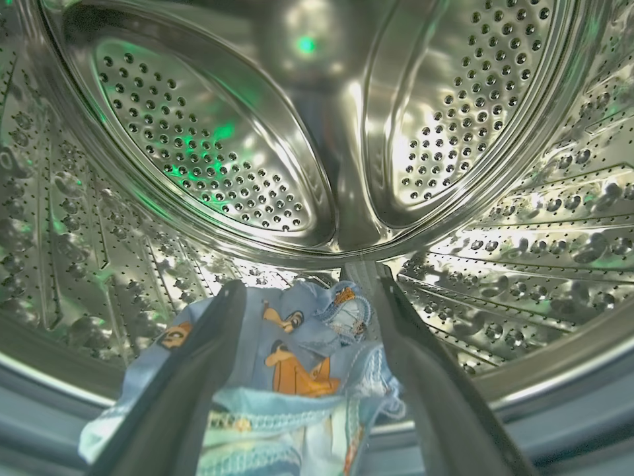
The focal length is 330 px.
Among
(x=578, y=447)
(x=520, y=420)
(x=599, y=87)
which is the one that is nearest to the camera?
(x=578, y=447)

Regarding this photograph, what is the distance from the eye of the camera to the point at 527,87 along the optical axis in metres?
0.321

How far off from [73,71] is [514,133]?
0.466 m

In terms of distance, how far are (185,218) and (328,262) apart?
18.9cm

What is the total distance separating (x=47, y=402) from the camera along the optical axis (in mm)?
124

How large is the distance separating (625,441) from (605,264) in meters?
0.180

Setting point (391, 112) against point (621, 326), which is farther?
point (391, 112)

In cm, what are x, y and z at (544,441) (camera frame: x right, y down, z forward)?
(8.8, 7.9, 12.1)

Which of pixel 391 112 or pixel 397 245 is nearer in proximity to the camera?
pixel 391 112

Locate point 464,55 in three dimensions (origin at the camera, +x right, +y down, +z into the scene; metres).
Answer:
(0.148, -0.183, 0.311)

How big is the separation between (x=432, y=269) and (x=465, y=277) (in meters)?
0.043

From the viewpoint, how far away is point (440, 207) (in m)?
0.397

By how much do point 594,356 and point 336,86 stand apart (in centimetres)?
28.9

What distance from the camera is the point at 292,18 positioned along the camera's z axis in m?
0.282

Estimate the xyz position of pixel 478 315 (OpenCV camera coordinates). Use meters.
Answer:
(0.146, 0.069, 0.290)

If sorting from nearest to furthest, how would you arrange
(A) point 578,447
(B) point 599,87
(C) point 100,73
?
(A) point 578,447
(B) point 599,87
(C) point 100,73

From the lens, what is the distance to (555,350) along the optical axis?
0.465ft

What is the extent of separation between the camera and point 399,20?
0.918 ft

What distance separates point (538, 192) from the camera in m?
0.309

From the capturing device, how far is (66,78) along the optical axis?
306mm

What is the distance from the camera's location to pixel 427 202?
1.299 ft

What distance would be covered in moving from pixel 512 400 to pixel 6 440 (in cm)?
19.5

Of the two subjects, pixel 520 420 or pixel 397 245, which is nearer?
pixel 520 420
